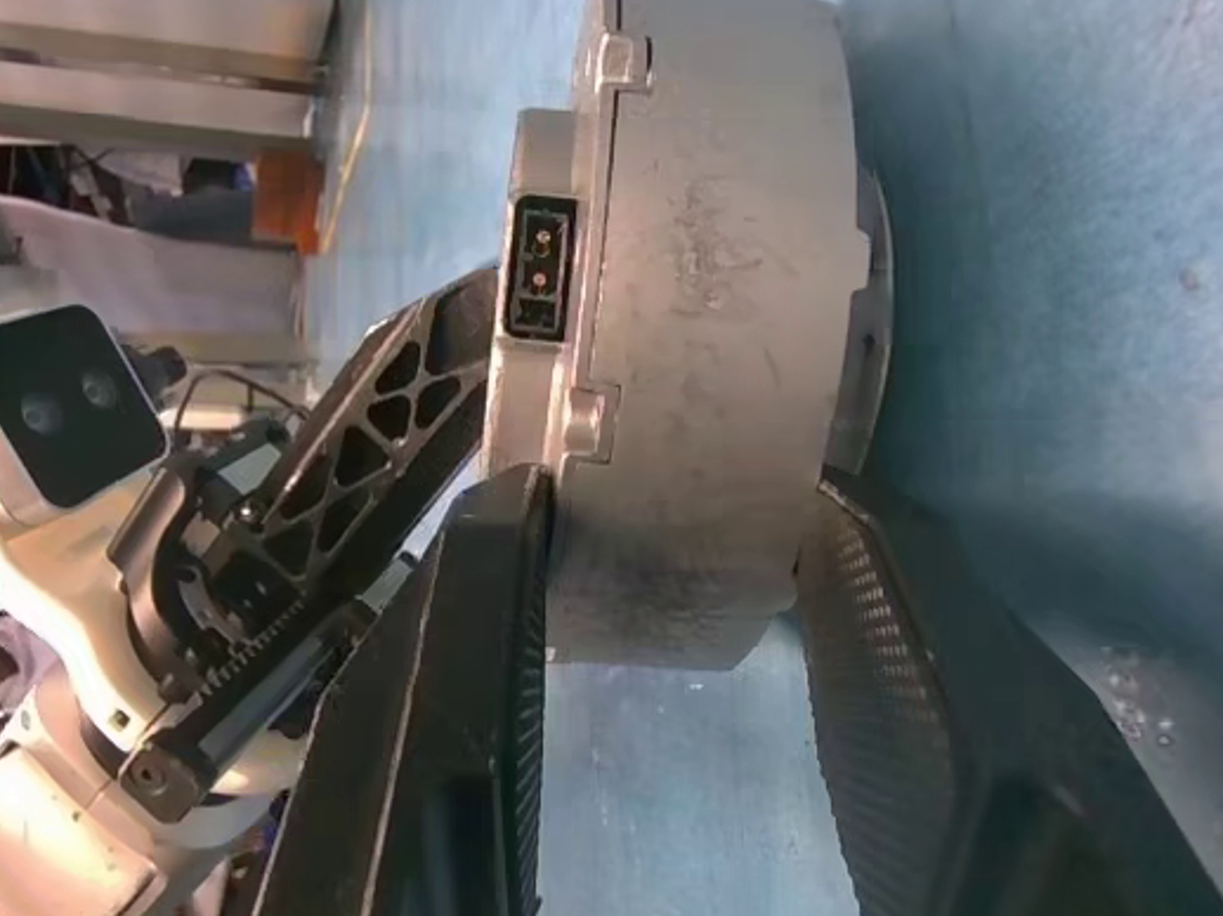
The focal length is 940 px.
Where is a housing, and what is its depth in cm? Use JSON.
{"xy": [702, 289], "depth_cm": 8.9}
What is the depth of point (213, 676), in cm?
16.3
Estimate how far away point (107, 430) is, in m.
0.193
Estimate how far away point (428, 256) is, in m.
0.444
